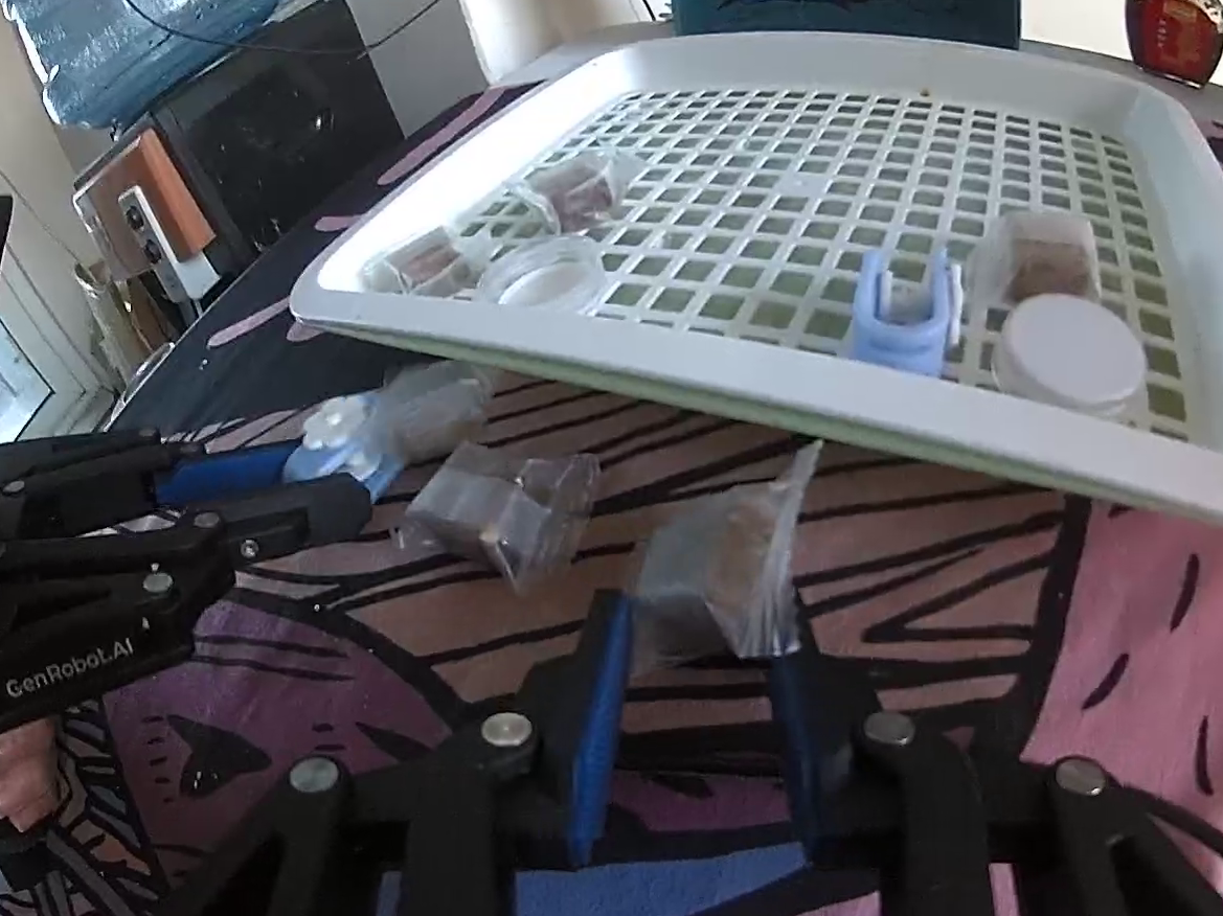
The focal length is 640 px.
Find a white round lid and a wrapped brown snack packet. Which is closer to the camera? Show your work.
White round lid: pixel (1070, 358), depth ≈ 13.0 cm
Wrapped brown snack packet: pixel (720, 571), depth ≈ 10.8 cm
Depths: 10.8 < 13.0
Closer: wrapped brown snack packet
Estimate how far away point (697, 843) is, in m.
0.101
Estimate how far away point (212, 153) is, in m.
0.323
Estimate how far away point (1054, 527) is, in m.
0.129
